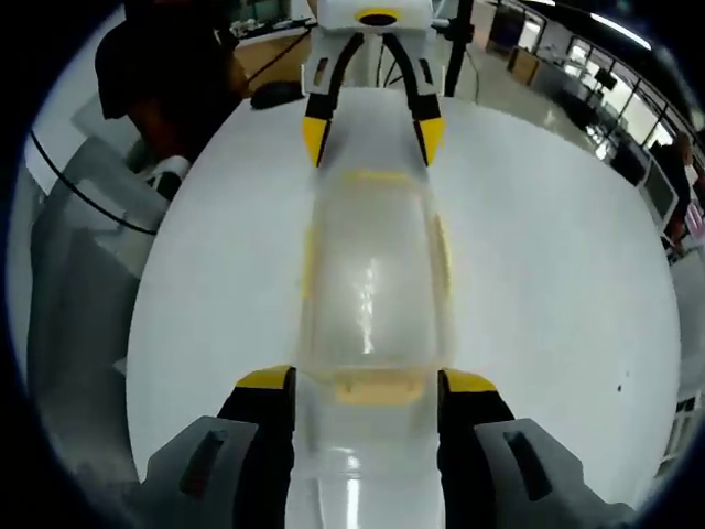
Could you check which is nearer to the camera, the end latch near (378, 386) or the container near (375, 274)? The end latch is closest.
